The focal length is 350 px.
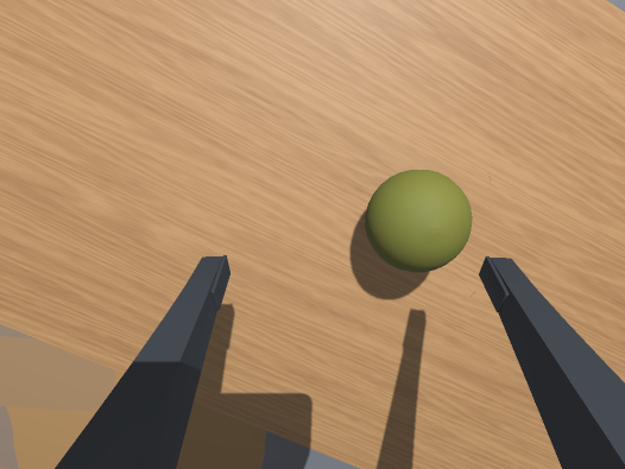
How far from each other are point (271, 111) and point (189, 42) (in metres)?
0.044

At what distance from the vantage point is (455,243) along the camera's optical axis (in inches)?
5.05

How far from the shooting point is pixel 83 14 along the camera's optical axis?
146 mm

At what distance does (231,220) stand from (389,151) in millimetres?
81

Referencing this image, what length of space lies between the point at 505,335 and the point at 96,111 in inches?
8.84

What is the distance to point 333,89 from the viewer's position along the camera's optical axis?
0.154m

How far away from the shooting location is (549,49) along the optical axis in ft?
0.503

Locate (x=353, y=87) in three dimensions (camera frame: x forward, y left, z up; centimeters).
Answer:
(15.4, -1.8, 6.6)

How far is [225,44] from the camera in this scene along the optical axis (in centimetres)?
15.0

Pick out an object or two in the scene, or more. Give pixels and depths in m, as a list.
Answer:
- ball (418, 220): 0.124 m

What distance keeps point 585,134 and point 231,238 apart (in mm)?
173

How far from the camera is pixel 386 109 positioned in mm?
157

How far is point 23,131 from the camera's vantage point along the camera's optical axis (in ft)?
0.508

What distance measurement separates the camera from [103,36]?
0.148m

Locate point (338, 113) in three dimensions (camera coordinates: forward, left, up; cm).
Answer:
(15.6, -1.2, 5.5)
